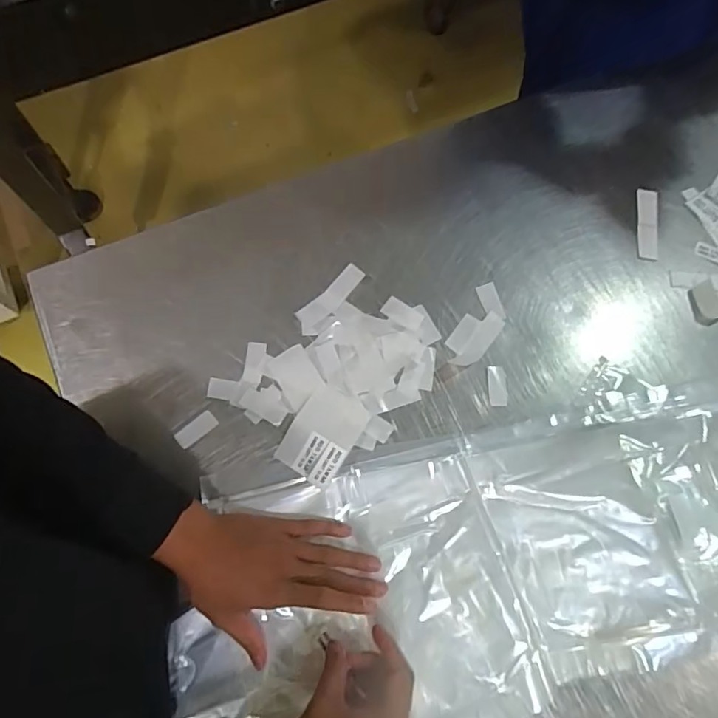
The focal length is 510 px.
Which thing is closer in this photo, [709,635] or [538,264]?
[709,635]

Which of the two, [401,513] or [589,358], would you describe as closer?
[401,513]

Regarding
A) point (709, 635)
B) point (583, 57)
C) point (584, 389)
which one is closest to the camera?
point (709, 635)

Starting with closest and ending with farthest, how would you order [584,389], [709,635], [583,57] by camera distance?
[709,635] → [584,389] → [583,57]

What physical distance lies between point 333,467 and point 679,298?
0.423 metres

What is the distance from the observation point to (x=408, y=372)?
1.725ft

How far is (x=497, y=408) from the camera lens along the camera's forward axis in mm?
522

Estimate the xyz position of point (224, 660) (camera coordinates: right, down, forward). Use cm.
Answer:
(-11.9, 26.7, 44.7)

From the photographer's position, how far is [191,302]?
54.2cm

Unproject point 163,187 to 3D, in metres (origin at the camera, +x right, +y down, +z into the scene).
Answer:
(-0.647, -0.569, 1.674)

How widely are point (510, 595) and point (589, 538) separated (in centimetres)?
9.2

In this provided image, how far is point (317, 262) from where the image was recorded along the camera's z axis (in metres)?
0.555

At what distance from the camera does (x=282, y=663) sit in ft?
1.448

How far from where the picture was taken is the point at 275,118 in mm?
1514

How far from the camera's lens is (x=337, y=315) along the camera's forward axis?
539 millimetres

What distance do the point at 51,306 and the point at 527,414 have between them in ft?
1.672

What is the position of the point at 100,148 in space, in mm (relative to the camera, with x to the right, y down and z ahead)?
(-795, -648, 1552)

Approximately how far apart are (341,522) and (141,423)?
220 mm

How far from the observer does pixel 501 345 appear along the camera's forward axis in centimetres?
54.0

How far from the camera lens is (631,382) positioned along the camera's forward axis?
52.9 cm

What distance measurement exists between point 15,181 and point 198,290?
674mm

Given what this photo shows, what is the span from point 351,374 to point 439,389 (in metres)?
0.094
